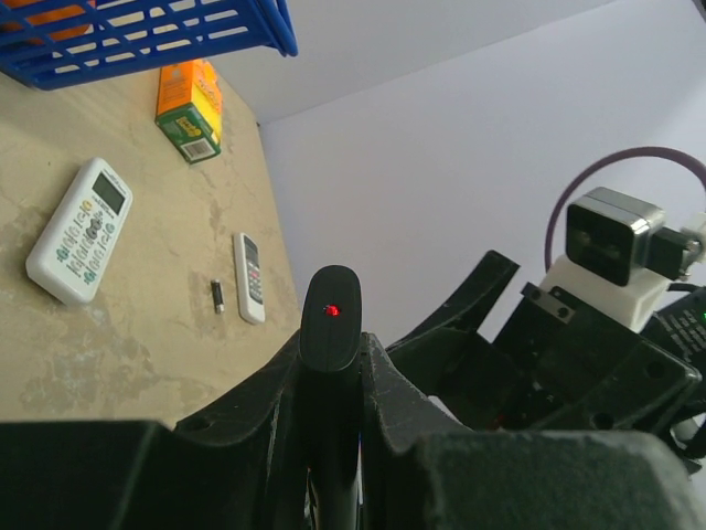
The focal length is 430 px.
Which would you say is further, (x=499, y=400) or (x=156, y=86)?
(x=156, y=86)

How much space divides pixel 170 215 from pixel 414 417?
0.47 m

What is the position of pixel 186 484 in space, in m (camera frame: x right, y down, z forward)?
(-0.016, 0.020, 0.040)

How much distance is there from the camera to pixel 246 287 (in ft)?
1.95

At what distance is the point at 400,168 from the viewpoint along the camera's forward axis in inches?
35.68

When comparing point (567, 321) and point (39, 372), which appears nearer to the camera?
point (567, 321)

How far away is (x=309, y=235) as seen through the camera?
0.92 metres

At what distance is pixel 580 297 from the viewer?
24.3 cm

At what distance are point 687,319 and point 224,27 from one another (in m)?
0.35

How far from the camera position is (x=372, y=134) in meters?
0.93

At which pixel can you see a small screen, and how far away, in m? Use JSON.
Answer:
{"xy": [108, 193], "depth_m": 0.354}

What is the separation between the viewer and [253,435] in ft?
0.21

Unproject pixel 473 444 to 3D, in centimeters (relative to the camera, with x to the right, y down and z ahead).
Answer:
(0.9, 1.3, 3.2)

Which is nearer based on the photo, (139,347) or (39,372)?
(39,372)

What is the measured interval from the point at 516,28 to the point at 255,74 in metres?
0.54

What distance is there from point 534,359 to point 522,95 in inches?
31.17

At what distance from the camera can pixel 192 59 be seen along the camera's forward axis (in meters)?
0.33

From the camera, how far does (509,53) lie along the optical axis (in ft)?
2.97
